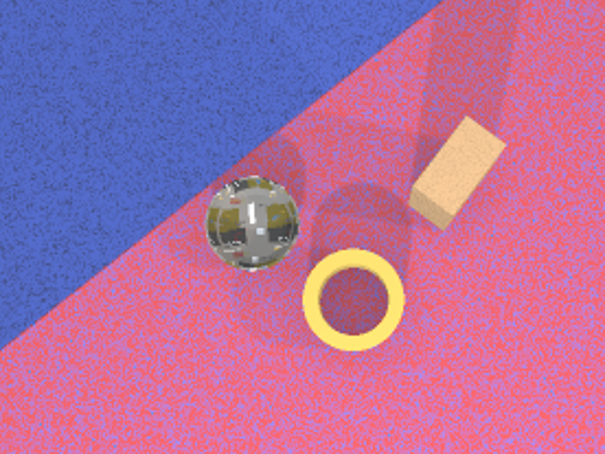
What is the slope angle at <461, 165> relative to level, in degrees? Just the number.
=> 0
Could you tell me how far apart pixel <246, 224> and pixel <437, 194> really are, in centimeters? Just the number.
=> 24
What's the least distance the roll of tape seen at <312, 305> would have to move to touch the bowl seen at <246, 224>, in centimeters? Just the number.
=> 3
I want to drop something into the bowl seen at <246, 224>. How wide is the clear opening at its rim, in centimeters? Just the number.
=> 10
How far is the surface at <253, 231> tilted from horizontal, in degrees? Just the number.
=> 0
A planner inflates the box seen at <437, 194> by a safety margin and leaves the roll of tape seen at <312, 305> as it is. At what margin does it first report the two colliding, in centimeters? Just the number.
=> 7
